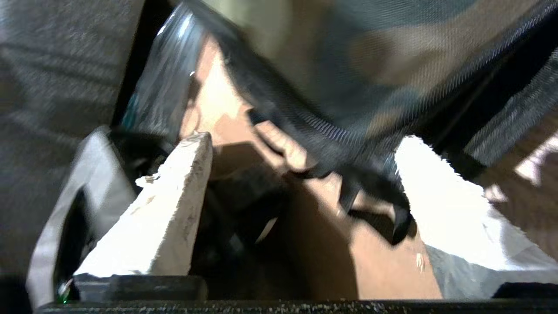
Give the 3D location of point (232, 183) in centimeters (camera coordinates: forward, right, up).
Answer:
(38.1, -6.4, -3.3)

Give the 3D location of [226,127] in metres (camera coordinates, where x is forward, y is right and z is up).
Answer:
(0.595, -0.111, 0.066)

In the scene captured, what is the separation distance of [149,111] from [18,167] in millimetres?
305

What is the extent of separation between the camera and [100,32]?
1.794 feet

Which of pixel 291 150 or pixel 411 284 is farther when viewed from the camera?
pixel 291 150

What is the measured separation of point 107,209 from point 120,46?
421 millimetres

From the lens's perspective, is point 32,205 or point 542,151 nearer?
point 542,151

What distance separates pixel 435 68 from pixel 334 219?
0.290m

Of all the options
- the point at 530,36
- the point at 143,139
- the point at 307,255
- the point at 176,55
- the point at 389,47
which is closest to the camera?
the point at 530,36

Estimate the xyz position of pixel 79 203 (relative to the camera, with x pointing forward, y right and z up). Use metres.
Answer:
(0.398, -0.285, -0.063)

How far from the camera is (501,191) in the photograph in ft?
0.982

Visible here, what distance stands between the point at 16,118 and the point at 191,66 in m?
0.358

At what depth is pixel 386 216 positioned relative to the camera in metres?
0.279

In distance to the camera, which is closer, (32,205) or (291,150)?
(291,150)

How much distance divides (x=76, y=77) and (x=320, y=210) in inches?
21.97

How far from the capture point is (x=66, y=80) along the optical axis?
22.41 inches

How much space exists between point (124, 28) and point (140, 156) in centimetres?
39.2

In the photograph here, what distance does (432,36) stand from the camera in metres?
0.194

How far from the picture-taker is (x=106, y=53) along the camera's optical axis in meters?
0.579

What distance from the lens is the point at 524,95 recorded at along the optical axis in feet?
0.549

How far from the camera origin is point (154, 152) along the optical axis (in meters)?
0.339

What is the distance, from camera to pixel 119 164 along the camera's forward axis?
295 millimetres

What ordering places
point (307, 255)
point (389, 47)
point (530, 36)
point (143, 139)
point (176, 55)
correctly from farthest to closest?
point (176, 55) > point (307, 255) > point (143, 139) > point (389, 47) > point (530, 36)
